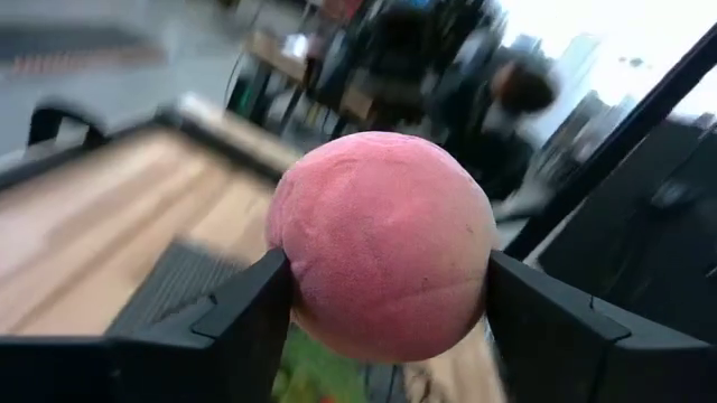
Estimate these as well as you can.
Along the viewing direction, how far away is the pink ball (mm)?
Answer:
91
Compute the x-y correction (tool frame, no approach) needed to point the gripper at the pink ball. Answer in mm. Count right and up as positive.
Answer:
(-5, 19)
